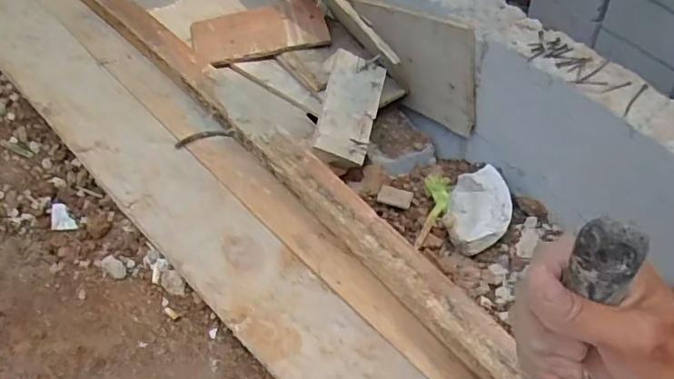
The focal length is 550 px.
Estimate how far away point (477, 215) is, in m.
0.867
